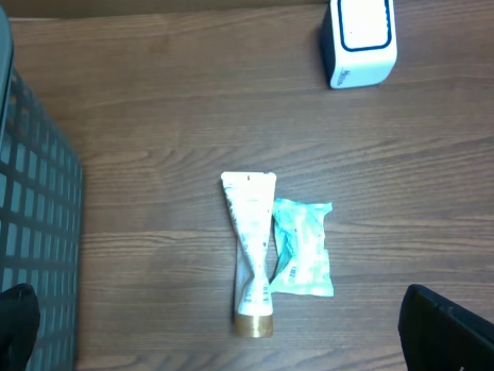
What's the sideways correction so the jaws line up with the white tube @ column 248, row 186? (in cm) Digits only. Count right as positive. +4.7
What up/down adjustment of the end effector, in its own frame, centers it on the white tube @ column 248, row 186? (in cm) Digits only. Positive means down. +14.1
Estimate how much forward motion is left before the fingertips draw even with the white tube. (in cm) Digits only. 35.0
